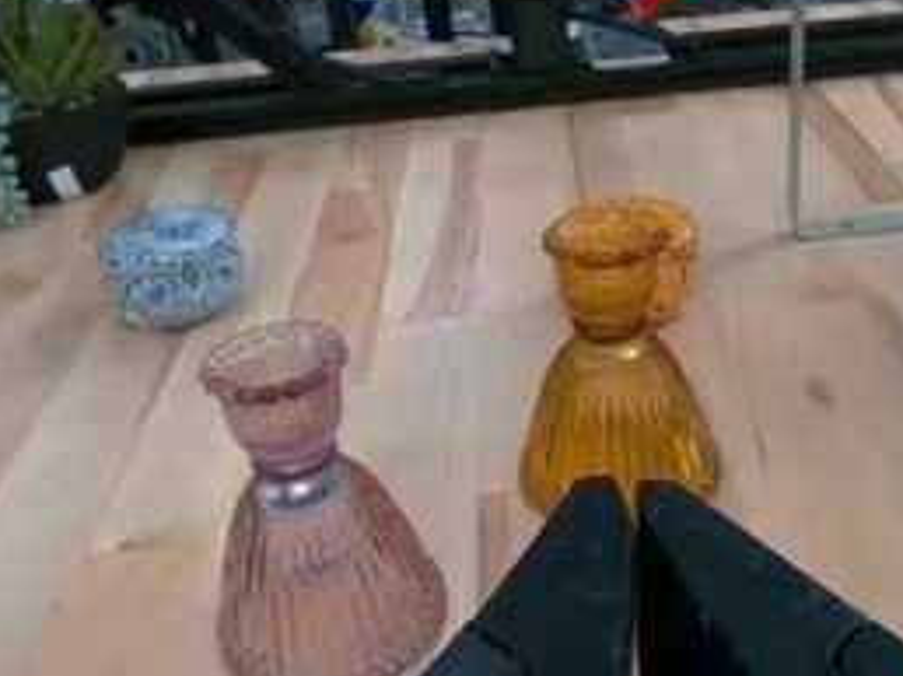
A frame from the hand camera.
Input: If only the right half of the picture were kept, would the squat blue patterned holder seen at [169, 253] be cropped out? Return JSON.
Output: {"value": "yes"}
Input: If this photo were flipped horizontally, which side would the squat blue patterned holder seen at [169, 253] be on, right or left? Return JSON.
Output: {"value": "right"}
